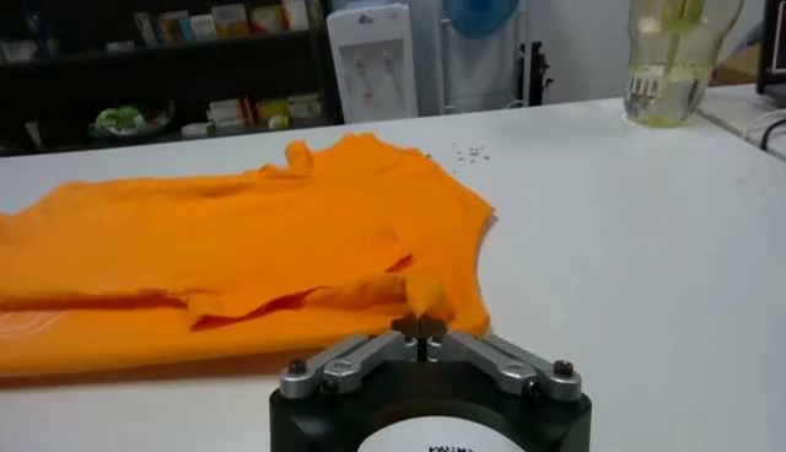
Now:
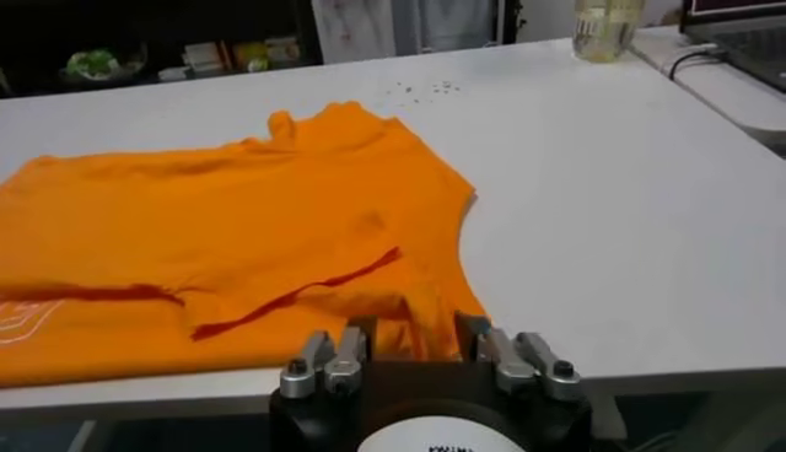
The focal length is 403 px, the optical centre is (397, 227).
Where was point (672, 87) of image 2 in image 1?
[769, 160]
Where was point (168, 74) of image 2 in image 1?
[191, 129]
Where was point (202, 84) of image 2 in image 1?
[198, 145]
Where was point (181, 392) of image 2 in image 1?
out of view
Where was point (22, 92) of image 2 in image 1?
[51, 148]
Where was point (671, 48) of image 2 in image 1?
[753, 112]
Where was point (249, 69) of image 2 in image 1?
[270, 125]
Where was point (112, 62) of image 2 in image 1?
[138, 118]
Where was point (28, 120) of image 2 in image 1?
[5, 183]
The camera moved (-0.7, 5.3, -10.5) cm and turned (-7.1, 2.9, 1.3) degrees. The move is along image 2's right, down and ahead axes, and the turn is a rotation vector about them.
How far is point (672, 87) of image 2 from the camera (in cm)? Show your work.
Match in image 1: (769, 160)
Lens distortion: small
Without the rotation = (769, 160) rotated by (7.1, -2.9, -1.3) degrees = (741, 103)
Parallax in x = 741 - 672 = 69 px
Pixels from centre = 741 - 397 = 344 px
Depth = (focal length * move right - pixels from centre * move ahead) / parallax = (403 * (-0.7) - 344 * (-10.5)) / 69 = (-282.1 - (-3612)) / 69 = 3329.9 / 69 = 48.3 cm
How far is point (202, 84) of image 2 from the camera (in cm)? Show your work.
Match in image 1: (198, 145)
Lens distortion: small
Without the rotation = (198, 145) rotated by (7.1, -2.9, -1.3) degrees = (162, 93)
Parallax in x = 162 - 202 = -40 px
Pixels from centre = 162 - 397 = -235 px
Depth = (focal length * move right - pixels from centre * move ahead) / parallax = (403 * (-0.7) - (-235) * (-10.5)) / (-40) = (-282.1 - 2467.5) / (-40) = -2749.6 / (-40) = 68.7 cm
